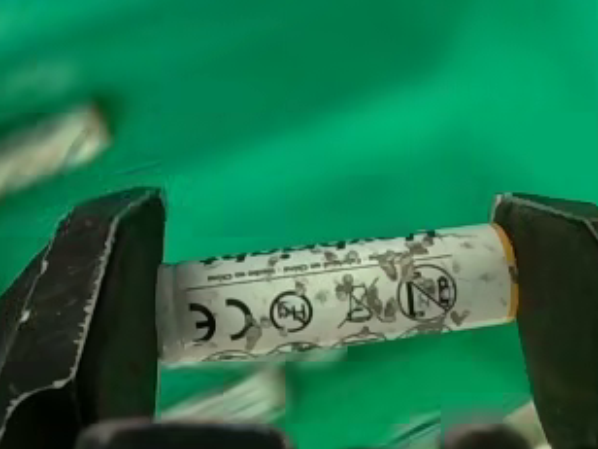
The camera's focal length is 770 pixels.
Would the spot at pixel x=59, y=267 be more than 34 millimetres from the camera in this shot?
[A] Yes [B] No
A
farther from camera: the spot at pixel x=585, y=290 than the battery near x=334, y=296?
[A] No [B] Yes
A
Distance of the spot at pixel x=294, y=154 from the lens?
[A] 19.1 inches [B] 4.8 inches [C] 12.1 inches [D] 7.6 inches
D
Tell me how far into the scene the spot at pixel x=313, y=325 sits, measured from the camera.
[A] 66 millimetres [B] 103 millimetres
B
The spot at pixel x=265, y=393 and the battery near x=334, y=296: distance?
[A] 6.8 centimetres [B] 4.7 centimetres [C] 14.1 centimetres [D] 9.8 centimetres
D
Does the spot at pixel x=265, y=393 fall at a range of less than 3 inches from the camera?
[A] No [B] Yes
A
